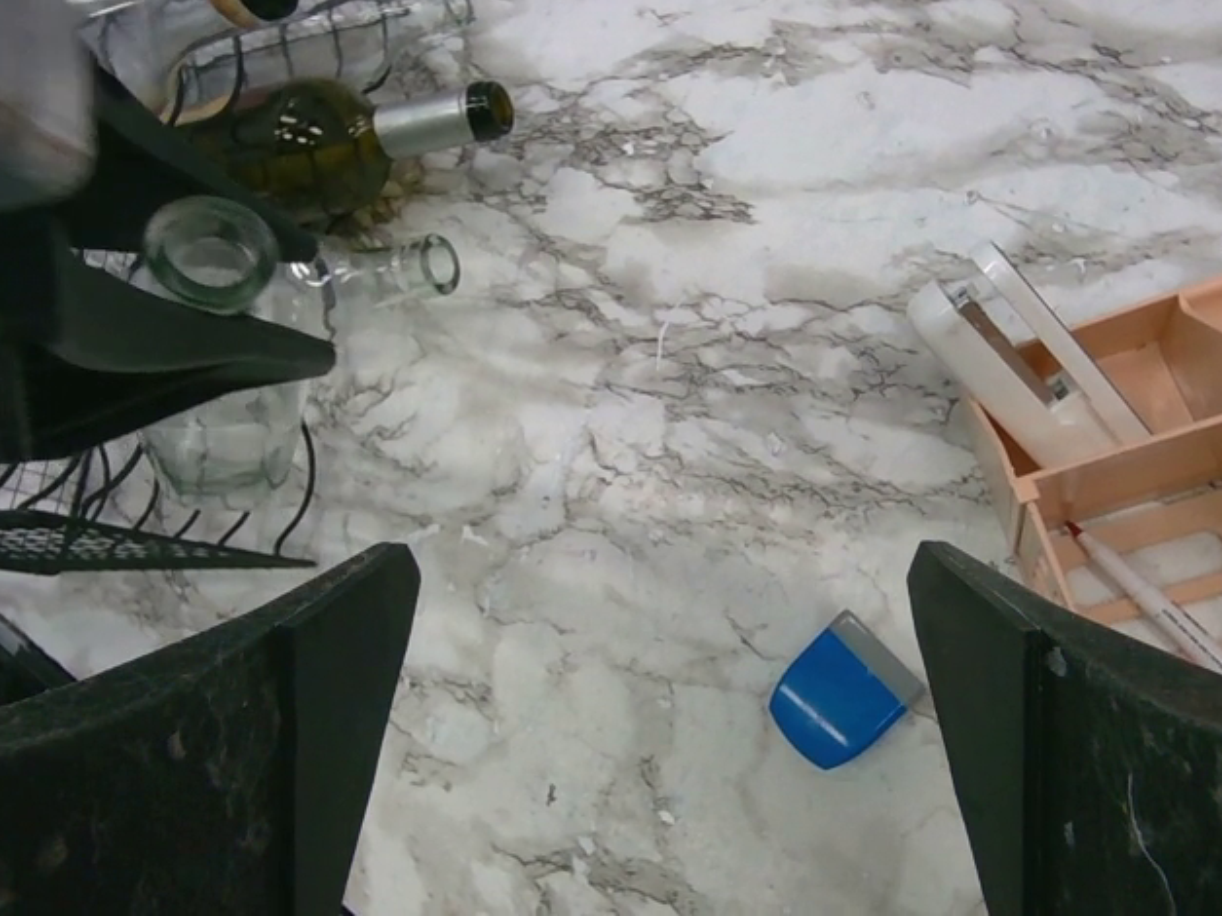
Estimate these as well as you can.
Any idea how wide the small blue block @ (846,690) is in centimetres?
5.1 centimeters

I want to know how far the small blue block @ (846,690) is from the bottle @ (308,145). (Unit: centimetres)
38.5 centimeters

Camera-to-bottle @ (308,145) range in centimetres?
44.5 centimeters

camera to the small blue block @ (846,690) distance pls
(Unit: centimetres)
32.1 centimeters

